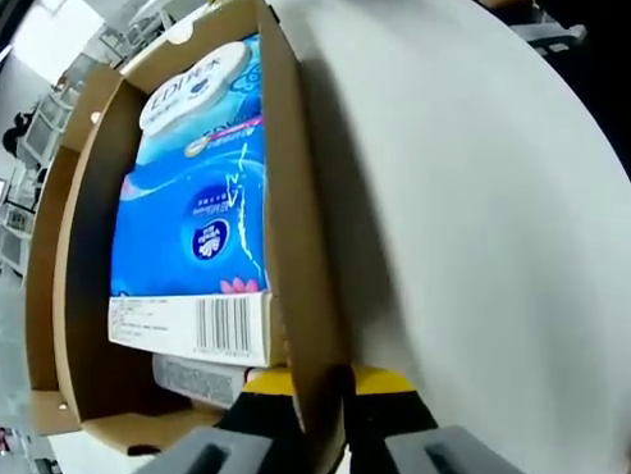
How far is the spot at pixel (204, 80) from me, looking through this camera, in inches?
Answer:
6.2 inches.
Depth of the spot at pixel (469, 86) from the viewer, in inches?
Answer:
6.6 inches.
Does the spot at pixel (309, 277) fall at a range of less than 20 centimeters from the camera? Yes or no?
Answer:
Yes.
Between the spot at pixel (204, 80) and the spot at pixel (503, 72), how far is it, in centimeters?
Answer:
24.4 centimeters.
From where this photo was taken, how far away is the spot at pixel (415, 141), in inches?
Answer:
6.8 inches.
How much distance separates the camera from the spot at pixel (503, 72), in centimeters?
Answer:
16.0 centimeters.
